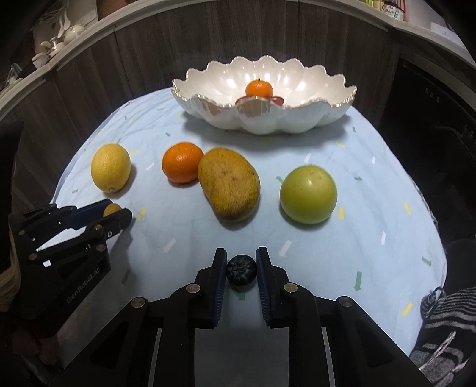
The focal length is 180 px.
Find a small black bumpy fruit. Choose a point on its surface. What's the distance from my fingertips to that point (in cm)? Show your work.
Where the fingertips would meet: pixel (242, 255), depth ≈ 12.9 cm
Small black bumpy fruit: pixel (241, 269), depth ≈ 10.9 cm
Forward = object depth - fingertip depth = 10.9 - 12.9 = -2.0 cm
Right of the fingertips ≈ -0.1 cm
Down from the fingertips ≈ 0.3 cm
Total distance = sqrt(forward^2 + right^2 + down^2) = sqrt((-2.0)^2 + (-0.1)^2 + 0.3^2) = 2.0 cm
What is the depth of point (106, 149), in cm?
16.0
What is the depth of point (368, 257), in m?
0.121
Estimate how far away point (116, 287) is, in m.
0.120
